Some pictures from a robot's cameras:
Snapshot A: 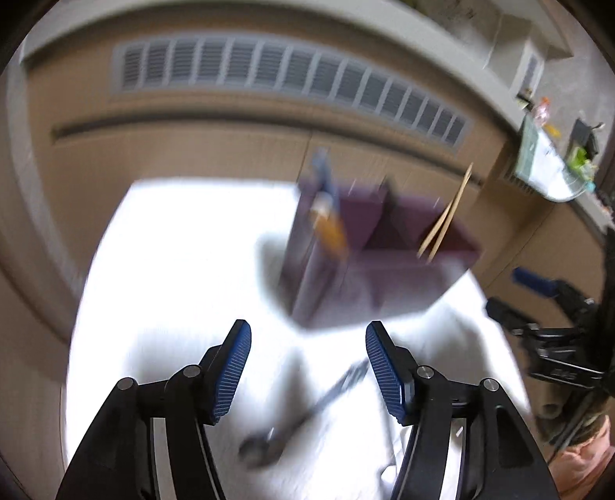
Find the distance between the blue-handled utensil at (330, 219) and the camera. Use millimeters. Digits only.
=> 156
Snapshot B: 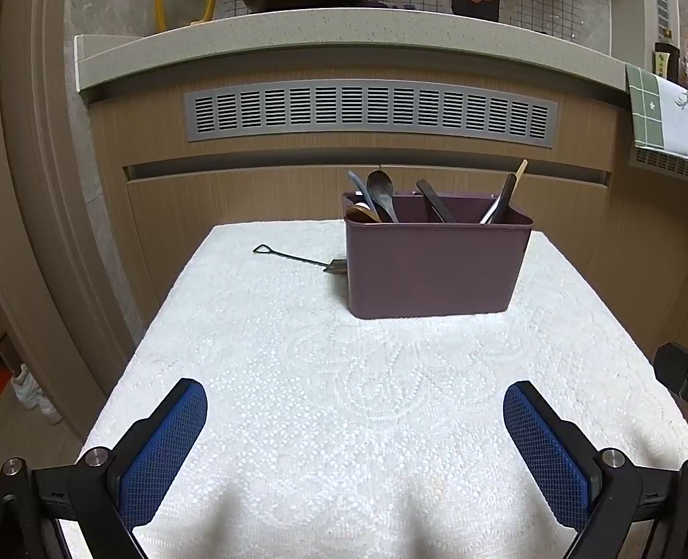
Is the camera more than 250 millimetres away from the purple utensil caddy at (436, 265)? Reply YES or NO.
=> YES
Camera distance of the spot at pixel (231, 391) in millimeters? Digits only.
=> 275
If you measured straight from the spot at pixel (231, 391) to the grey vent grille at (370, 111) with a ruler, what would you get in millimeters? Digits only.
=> 416
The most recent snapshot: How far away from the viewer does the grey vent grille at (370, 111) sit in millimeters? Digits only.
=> 473
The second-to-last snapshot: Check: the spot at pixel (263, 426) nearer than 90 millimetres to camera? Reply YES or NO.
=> NO
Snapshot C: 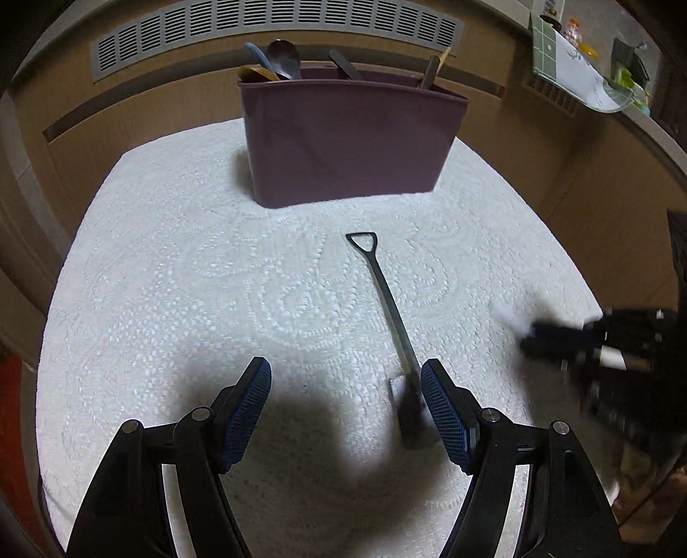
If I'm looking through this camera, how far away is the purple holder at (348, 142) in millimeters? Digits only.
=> 176
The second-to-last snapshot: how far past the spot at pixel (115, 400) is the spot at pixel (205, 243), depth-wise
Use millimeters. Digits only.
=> 251
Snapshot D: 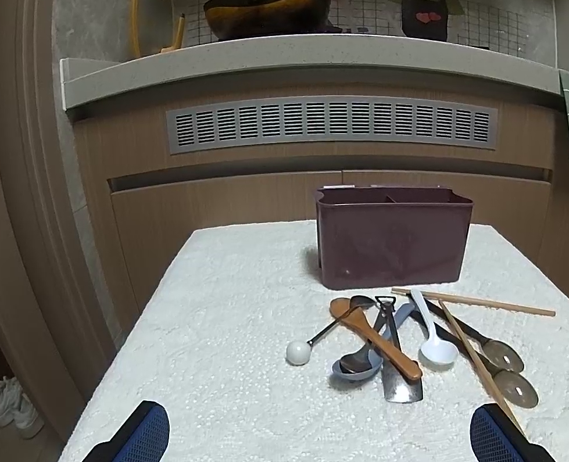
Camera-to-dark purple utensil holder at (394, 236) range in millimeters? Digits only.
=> 393
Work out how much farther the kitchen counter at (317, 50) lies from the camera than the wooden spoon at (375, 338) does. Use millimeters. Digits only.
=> 221
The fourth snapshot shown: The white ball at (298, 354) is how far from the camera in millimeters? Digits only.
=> 298
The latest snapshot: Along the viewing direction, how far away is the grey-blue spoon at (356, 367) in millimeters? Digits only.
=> 268
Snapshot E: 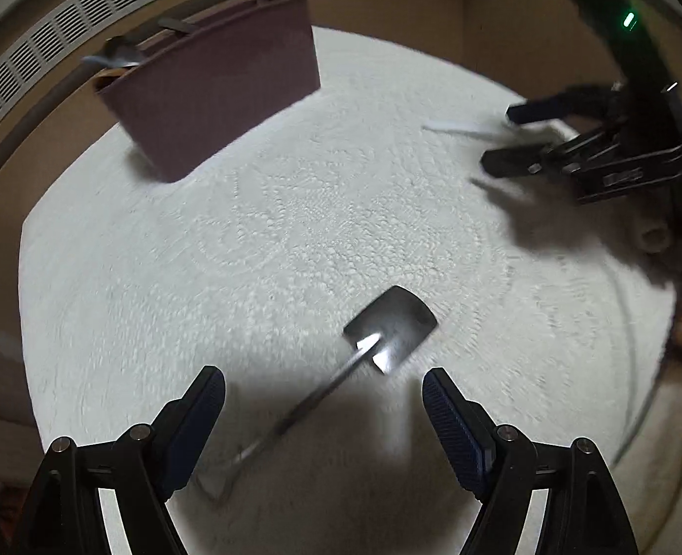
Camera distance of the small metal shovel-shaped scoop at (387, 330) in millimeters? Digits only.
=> 149
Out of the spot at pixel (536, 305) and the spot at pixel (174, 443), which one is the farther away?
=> spot at pixel (536, 305)
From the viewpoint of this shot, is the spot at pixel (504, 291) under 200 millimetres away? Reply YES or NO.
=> YES
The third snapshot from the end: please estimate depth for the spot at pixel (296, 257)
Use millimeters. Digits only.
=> 180
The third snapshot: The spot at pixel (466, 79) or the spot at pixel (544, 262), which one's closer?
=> spot at pixel (544, 262)
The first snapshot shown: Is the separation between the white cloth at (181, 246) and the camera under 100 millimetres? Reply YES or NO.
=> NO
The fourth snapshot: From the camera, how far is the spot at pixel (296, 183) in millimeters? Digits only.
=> 633
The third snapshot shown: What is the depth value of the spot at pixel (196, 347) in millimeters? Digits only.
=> 135
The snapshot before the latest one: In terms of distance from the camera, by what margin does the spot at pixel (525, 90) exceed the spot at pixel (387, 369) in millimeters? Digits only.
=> 262
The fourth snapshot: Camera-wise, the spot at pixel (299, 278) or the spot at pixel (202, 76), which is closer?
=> spot at pixel (299, 278)
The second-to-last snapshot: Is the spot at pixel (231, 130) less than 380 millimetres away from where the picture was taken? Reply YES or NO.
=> NO
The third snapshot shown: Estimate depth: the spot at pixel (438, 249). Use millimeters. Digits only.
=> 201
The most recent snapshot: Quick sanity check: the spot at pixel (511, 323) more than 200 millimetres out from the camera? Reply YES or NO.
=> NO
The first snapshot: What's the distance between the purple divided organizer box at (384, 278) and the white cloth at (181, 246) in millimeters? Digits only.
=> 211
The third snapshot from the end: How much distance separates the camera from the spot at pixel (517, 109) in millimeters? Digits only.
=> 397
